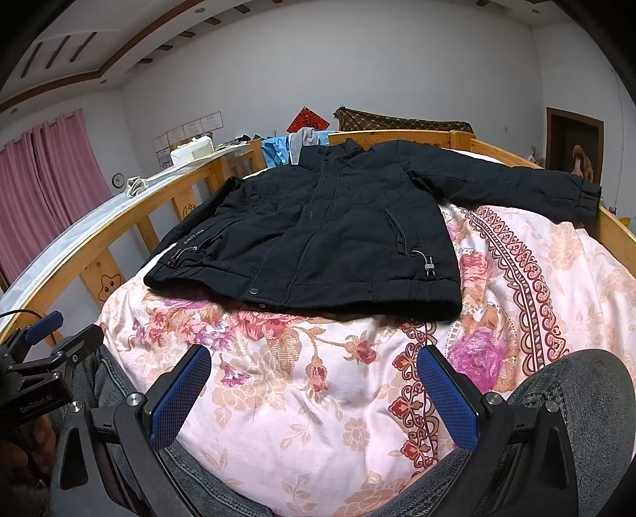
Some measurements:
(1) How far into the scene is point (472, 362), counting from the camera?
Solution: I'd estimate 18.7 centimeters.
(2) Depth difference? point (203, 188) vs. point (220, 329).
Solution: Roughly 60.8 centimeters farther from the camera.
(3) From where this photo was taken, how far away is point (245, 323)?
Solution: I'd estimate 27.8 centimeters.
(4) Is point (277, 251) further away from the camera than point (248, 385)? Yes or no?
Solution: yes
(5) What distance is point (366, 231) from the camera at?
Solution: 35.3 centimeters.
